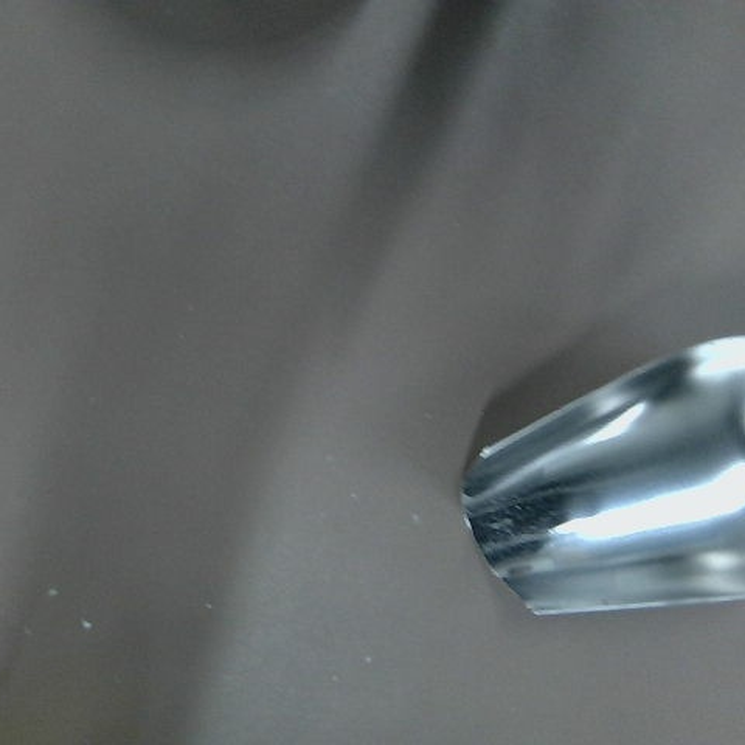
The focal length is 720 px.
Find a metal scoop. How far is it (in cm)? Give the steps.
Pixel: (658, 497)
Opposite edges: (647, 364), (666, 606)
Span in the image = sqrt((666 - 647)^2 + (606 - 364)^2) = 243 px
Actual span: about 9.3 cm
Distance = focal length * actual span / span in the image = 720 * 9.3 / 243 = 27.6 cm
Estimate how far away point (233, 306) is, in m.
0.29
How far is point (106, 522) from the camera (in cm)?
29.5
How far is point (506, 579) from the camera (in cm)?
29.0
